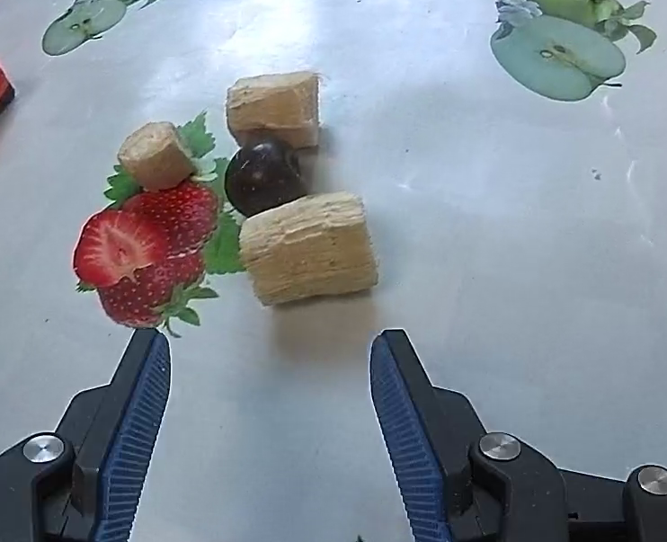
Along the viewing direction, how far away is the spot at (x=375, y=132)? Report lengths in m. 0.202
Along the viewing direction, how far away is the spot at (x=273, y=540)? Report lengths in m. 0.134
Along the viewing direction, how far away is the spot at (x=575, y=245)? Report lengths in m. 0.165
